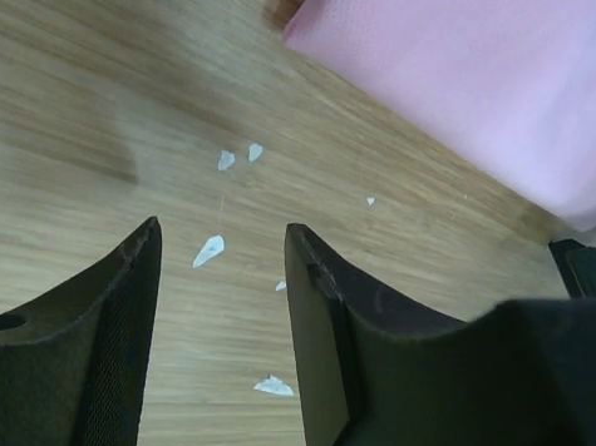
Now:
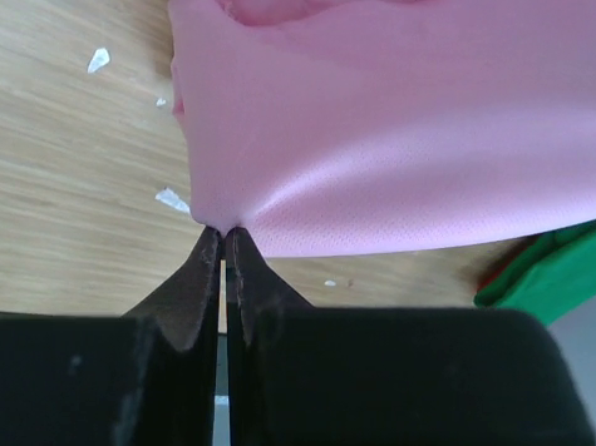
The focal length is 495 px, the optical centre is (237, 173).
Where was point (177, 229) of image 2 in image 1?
[274, 415]
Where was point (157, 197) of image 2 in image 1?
[256, 387]
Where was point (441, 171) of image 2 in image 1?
out of view
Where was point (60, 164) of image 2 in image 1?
hidden
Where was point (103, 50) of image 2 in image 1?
[217, 238]
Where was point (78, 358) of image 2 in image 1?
on the gripper
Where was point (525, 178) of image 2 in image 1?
out of view
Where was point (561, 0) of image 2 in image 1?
out of view
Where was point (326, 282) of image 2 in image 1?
hidden
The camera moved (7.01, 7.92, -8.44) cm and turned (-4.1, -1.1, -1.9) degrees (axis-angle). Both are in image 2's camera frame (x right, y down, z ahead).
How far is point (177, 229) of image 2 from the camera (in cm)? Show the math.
In image 1: (274, 415)
Lens distortion: small
Corrected for the turn = (274, 415) rotated by (4.1, 1.1, 1.9) degrees = (275, 374)
Shift in y = 374 - 229 = 145 px
Pixels from centre = 374 - 173 = 201 px
Depth = (focal length * move down - pixels from centre * move ahead) / shift = (495 * 7.92 - 201 * (-8.44)) / 145 = (3920.4 - (-1696.44)) / 145 = 5616.84 / 145 = 38.7 cm
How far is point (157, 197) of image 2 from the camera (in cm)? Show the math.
In image 1: (256, 387)
Lens distortion: small
Corrected for the turn = (256, 387) rotated by (4.1, 1.1, 1.9) degrees = (259, 347)
Shift in y = 347 - 197 = 150 px
Pixels from centre = 347 - 173 = 174 px
Depth = (focal length * move down - pixels from centre * move ahead) / shift = (495 * 7.92 - 174 * (-8.44)) / 150 = (3920.4 - (-1468.56)) / 150 = 5388.96 / 150 = 35.9 cm
